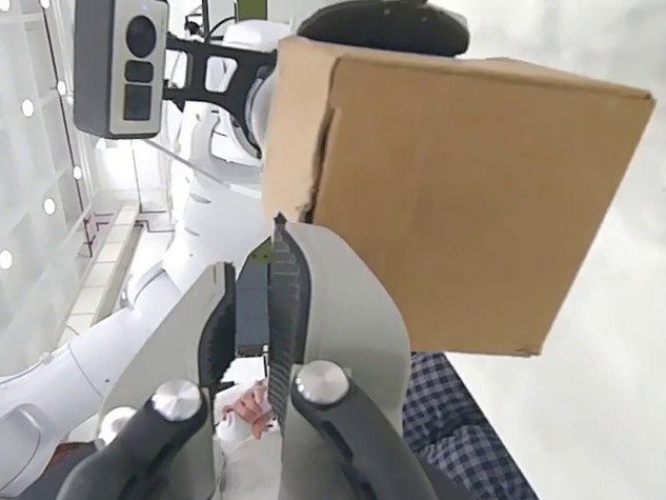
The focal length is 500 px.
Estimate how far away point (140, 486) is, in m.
0.074
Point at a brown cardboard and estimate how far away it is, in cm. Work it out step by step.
Pixel: (473, 181)
Edge pixels: (426, 349), (469, 60)
Apparent span = sqrt((469 - 426)^2 + (349 - 60)^2) = 292 px
Actual span: about 8.9 cm
Distance = focal length * actual span / apparent span = 500 * 8.9 / 292 = 15.2 cm
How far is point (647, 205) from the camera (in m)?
0.239
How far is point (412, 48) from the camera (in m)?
0.163
